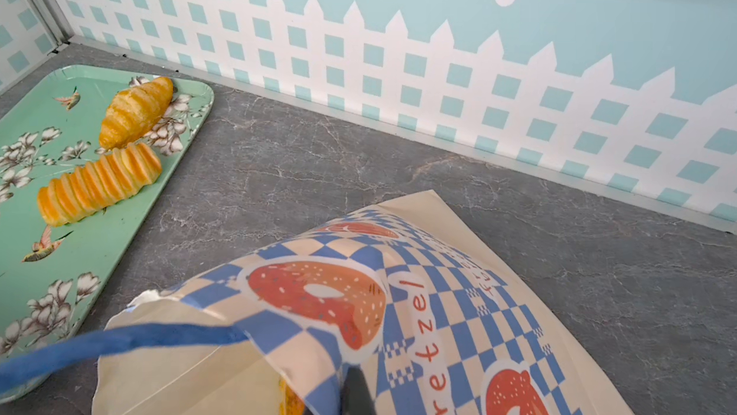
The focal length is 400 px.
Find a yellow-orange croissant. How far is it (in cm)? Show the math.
Pixel: (111, 178)
Endpoints: (88, 162), (109, 205)
Size in the image = √((109 − 88)² + (205 − 162)²) = 48 px
Actual size ≈ 5.8 cm
Depth = focal length × actual size ÷ size in the image = 400 × 5.8 ÷ 48 = 48.3 cm
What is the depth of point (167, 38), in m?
0.706
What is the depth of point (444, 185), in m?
0.525
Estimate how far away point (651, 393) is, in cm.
37.5
